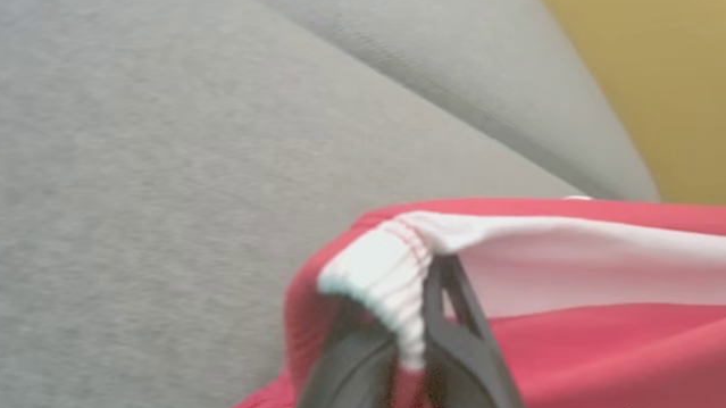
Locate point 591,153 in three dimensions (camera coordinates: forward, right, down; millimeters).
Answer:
(651, 276, -61)

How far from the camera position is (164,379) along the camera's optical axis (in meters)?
0.151

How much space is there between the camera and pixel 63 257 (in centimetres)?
15.8

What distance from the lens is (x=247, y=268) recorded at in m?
0.189

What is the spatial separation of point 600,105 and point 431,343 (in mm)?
851

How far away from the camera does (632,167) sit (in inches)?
27.92

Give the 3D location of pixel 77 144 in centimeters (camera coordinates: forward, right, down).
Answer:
(18.7, -9.2, -1.9)

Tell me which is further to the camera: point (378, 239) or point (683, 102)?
point (683, 102)

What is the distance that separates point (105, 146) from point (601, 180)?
58.8 centimetres

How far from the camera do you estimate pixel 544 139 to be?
0.615m

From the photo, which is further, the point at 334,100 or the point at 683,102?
the point at 683,102

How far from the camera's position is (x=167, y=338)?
0.521 feet

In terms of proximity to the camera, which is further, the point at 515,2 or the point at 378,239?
the point at 515,2

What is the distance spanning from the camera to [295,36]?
343mm

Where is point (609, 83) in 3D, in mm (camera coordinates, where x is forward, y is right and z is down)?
(1027, 471, -231)

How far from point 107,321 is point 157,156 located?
6.9 cm

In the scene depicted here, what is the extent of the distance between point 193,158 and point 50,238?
0.202 feet

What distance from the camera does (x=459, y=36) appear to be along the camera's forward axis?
622 mm

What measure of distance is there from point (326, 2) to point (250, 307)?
0.452 meters

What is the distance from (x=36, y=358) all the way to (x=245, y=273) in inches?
2.56

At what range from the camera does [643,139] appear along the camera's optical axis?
0.884 meters

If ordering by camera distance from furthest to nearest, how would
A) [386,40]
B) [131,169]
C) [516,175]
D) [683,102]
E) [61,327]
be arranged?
[683,102] → [386,40] → [516,175] → [131,169] → [61,327]

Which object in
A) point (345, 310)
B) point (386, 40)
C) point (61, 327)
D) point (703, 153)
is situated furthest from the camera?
point (703, 153)
